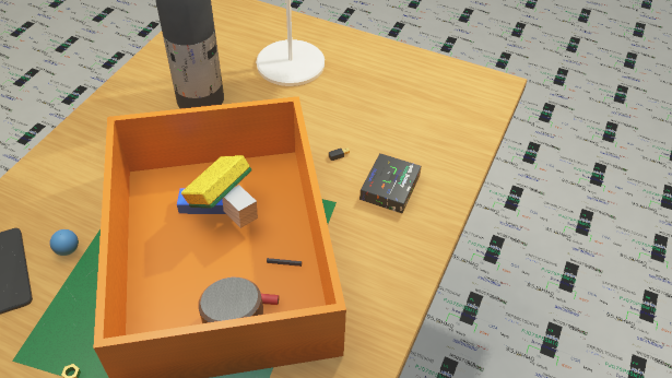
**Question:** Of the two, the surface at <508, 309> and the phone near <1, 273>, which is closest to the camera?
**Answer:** phone near <1, 273>

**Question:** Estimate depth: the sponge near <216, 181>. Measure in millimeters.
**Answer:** 994

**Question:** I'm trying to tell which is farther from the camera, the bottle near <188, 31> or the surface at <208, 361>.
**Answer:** bottle near <188, 31>

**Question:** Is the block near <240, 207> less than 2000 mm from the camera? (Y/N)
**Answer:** Y.

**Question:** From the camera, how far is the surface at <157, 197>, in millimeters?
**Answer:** 1094

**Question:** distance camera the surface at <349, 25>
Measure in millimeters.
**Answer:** 2784

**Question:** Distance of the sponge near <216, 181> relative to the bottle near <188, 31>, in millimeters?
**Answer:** 273

